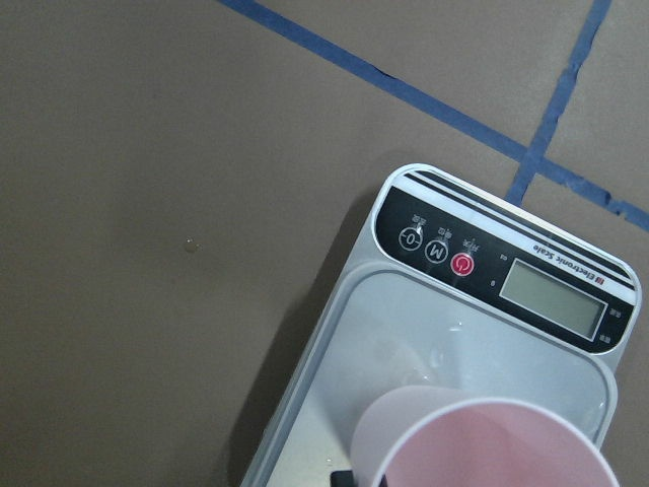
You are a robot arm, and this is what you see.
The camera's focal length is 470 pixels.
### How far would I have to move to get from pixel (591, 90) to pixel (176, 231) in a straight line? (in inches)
9.6 inches or so.

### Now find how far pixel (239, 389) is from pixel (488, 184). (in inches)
Roughly 6.8 inches.

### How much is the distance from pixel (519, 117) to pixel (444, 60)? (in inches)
Close to 2.1 inches.

